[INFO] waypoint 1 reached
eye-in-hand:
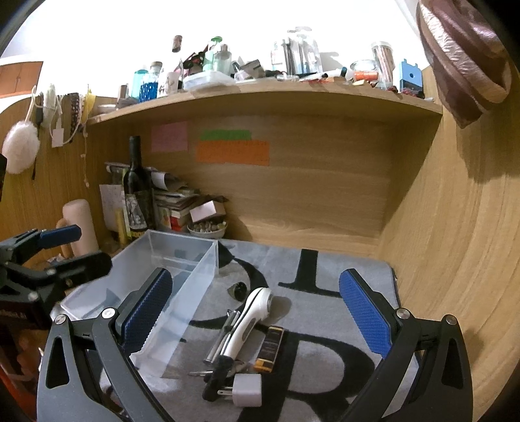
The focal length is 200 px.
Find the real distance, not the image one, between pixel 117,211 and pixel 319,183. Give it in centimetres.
54.3 centimeters.
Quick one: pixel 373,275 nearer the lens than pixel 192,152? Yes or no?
Yes.
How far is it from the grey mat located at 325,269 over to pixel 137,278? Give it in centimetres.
39.6 centimeters.
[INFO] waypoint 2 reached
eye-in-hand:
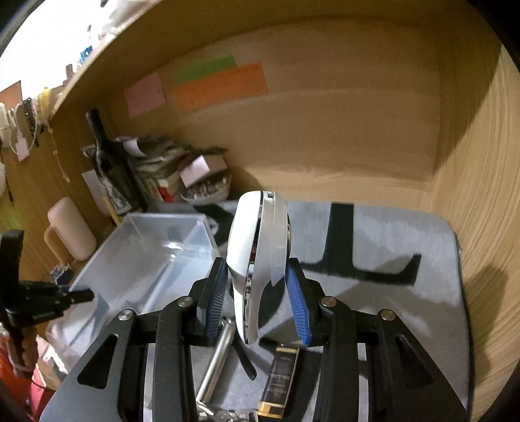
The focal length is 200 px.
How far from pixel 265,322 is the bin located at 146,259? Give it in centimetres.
23.9 centimeters.
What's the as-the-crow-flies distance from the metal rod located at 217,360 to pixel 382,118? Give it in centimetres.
41.5 centimeters.
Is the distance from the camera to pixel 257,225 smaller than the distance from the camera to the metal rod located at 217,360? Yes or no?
Yes.
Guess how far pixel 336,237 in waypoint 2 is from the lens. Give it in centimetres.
28.0 centimeters.
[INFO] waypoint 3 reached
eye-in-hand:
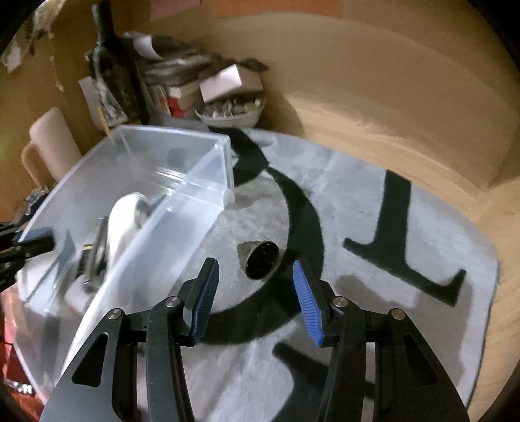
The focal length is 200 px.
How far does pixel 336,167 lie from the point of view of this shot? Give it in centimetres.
23.8 centimeters.
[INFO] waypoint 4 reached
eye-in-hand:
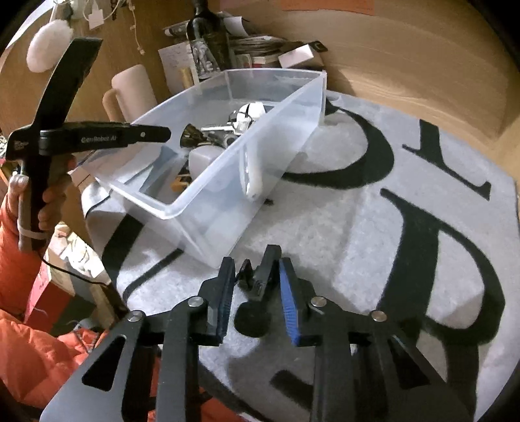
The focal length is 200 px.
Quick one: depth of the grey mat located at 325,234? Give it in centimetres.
14.5 centimeters.
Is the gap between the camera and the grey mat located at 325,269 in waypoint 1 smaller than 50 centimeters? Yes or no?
Yes.
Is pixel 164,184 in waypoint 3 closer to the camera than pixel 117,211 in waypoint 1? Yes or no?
Yes.
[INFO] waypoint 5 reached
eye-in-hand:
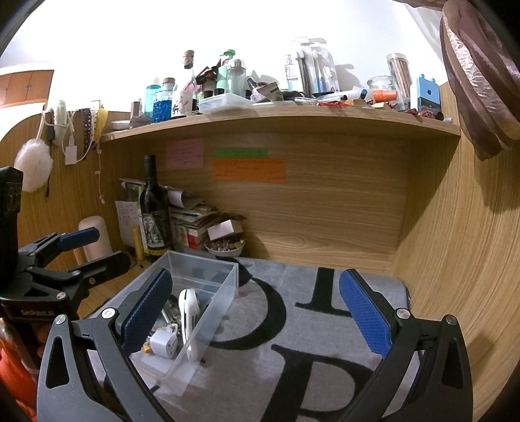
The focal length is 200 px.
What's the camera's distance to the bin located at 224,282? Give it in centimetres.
32.3 centimeters.
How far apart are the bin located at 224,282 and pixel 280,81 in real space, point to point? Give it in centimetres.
45.1 centimeters.
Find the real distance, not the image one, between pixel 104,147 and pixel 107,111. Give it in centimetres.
10.4 centimeters.
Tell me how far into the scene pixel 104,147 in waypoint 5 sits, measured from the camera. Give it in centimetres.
42.6 centimeters.
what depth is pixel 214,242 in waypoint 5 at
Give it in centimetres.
52.2 centimeters.
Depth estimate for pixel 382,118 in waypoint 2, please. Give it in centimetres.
26.0 centimeters.
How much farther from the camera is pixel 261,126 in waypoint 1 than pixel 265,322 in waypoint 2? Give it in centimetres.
26.6 centimeters.
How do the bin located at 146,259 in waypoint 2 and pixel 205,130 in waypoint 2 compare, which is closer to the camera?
The bin located at 146,259 in waypoint 2.
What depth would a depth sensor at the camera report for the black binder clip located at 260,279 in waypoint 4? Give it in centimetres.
11.7 centimeters.
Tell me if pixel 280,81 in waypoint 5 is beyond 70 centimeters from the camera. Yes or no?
No.
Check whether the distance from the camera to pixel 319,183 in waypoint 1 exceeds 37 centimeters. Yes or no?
Yes.
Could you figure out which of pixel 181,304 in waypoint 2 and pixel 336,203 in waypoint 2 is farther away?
Pixel 336,203 in waypoint 2.
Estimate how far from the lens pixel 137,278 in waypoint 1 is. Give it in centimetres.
34.2 centimeters.
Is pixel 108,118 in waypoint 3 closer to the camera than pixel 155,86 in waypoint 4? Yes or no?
Yes.
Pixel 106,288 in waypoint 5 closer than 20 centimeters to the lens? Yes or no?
No.
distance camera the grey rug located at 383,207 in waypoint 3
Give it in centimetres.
19.7 centimeters.
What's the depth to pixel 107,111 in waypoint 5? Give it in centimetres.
38.6 centimeters.
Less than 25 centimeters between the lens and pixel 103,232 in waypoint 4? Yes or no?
Yes.
